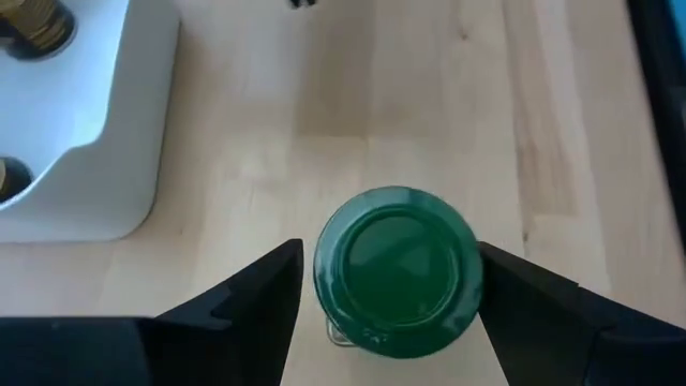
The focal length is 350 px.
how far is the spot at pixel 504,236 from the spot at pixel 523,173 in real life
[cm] 4.4 centimetres.
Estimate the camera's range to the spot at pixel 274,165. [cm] 21.5 centimetres.
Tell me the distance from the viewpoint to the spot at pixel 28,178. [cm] 20.4 centimetres.
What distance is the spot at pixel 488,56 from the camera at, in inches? 9.5 inches.
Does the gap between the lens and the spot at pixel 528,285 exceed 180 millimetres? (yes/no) No.
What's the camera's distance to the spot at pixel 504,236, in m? 0.202 metres.
